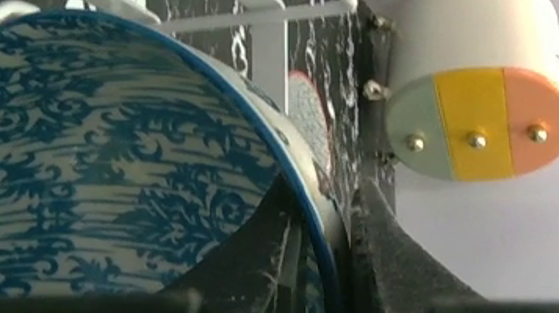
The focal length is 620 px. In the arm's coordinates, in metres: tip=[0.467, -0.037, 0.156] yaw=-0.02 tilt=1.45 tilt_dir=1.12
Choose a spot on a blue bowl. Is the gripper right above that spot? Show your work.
Blue bowl: at (85, 157)
Spot straight below the gripper: (204, 192)
Offset right in the image ≈ -0.008 m
Offset up in the image ≈ 0.009 m
Image right, in the arm's axes = (cos(yaw), sin(yaw)) = (cos(-0.02), sin(-0.02)) = (1.000, -0.020)
Image up, in the arm's axes = (-sin(yaw), cos(yaw)) = (0.020, 1.000)
Move = offset right * image right + offset up * image up = -0.008 * (1.000, -0.020) + 0.009 * (0.020, 1.000) = (-0.008, 0.009) m
Target = tip + move = (0.467, -0.037) + (-0.008, 0.009) = (0.459, -0.028) m
Length of the move = sqrt((-0.008)^2 + 0.009^2) = 0.012 m
Lined up (within 0.02 m)? 0.012 < 0.02, so yes
